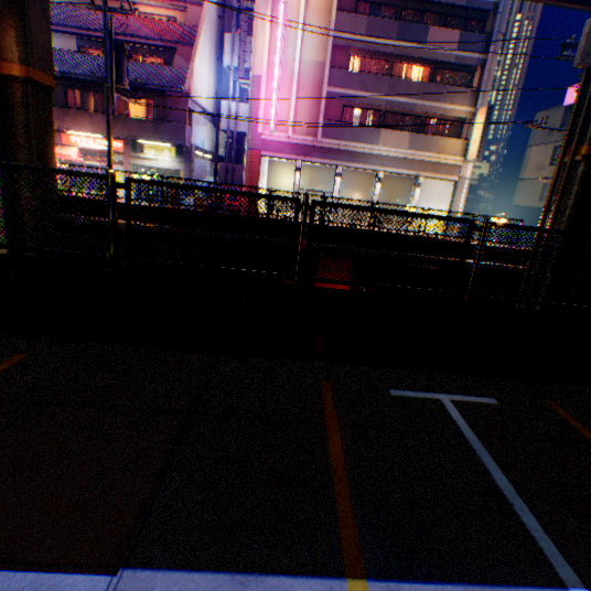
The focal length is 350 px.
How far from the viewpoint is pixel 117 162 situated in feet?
81.9

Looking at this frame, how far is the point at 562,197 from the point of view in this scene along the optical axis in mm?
12855

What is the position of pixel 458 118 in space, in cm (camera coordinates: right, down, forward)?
(1168, -1266, 2430)

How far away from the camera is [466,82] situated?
23885 millimetres

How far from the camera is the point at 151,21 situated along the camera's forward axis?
77.5 feet

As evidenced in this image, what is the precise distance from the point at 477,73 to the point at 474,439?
27809 millimetres

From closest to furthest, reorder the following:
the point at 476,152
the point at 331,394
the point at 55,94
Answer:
the point at 331,394, the point at 476,152, the point at 55,94

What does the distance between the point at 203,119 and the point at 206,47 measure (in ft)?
15.6

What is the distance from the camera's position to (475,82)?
23361 millimetres

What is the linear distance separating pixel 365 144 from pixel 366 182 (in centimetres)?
820

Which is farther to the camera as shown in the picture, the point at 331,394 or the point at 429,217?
the point at 429,217

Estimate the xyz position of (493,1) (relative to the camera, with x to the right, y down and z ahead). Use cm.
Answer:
(1246, -1844, 2105)

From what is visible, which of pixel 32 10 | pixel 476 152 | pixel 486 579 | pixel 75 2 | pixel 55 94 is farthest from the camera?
pixel 75 2

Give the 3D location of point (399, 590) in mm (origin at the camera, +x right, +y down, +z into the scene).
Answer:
(662, 1839, 2231)

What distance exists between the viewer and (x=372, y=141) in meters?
23.6

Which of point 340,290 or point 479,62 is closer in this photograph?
point 340,290

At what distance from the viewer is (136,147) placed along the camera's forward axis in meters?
24.2

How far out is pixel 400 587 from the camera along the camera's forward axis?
2250 millimetres

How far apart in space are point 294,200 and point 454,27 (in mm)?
26985

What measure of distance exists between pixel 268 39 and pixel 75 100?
13.5m

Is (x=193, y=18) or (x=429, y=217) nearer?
(x=429, y=217)

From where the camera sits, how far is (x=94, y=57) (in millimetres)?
22509

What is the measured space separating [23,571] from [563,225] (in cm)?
1633
